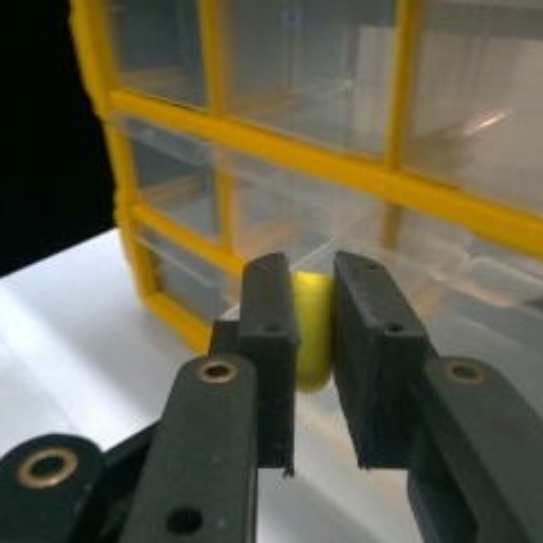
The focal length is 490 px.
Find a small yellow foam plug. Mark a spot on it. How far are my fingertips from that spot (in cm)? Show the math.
Where the fingertips would meet: pixel (305, 299), depth: about 11.2 cm
Small yellow foam plug: pixel (311, 283), depth: about 10.0 cm
Forward = object depth - fingertip depth = 10.0 - 11.2 = -1.2 cm
Right of the fingertips: about 0.0 cm
Down from the fingertips: about -0.4 cm
Straight-line distance = sqrt(forward^2 + right^2 + down^2) = sqrt((-1.2)^2 + 0.0^2 + (-0.4)^2) = 1.3 cm
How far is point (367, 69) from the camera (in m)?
0.212
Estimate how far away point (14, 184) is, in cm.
103.7
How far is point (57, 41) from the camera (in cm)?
100.0
